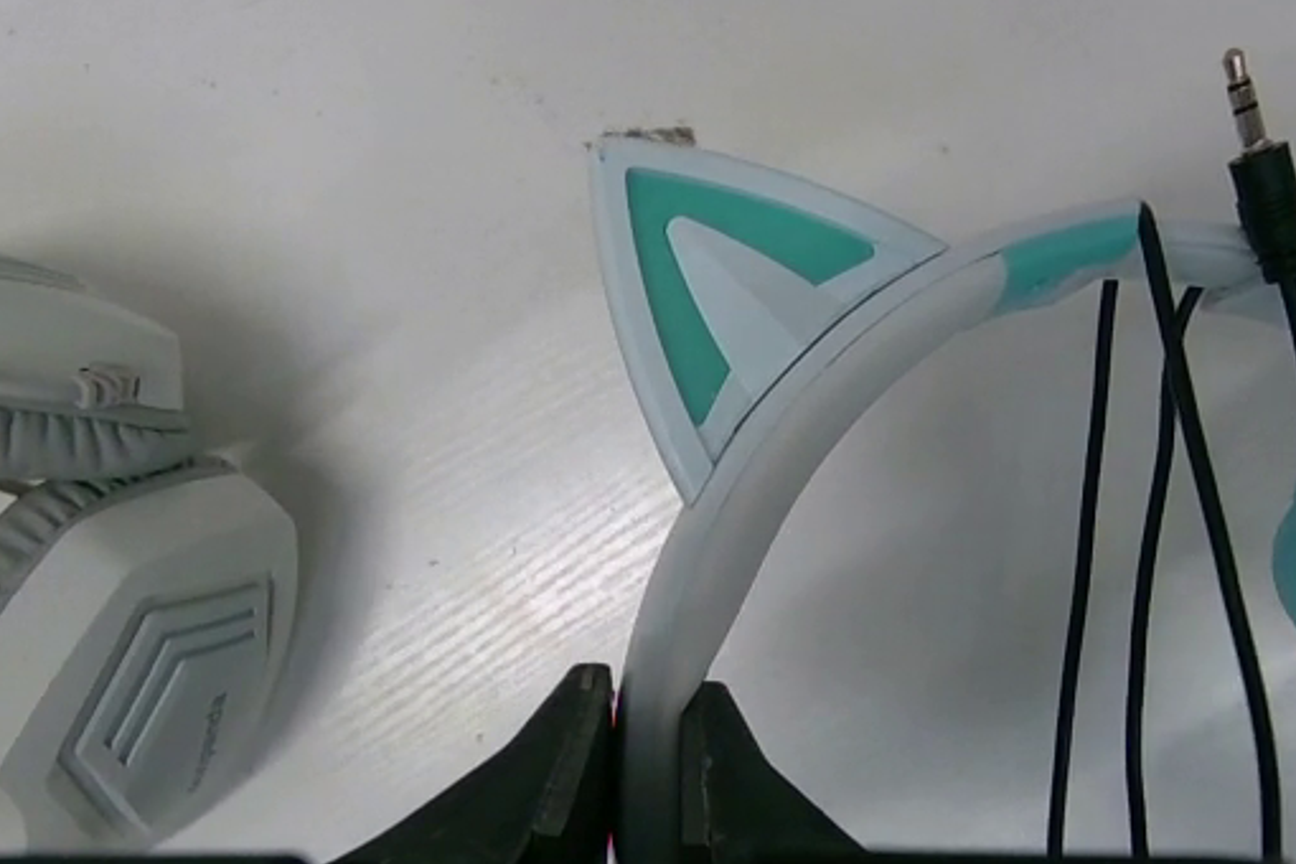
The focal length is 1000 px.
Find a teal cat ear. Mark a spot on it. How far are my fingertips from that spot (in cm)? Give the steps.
Where the fingertips would meet: pixel (648, 695), depth ≈ 14.9 cm
Teal cat ear: pixel (735, 263), depth ≈ 14.0 cm
Forward = object depth - fingertip depth = 14.0 - 14.9 = -0.9 cm
Right of the fingertips ≈ 1.3 cm
Down from the fingertips ≈ -6.2 cm
Distance = √(forward² + right² + down²) = √((-0.9)² + 1.3² + (-6.2)²) = 6.4 cm
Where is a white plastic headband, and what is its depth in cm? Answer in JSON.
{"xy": [809, 339], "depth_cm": 14.1}
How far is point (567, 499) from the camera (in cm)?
29.6
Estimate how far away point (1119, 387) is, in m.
0.276
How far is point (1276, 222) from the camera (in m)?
0.144
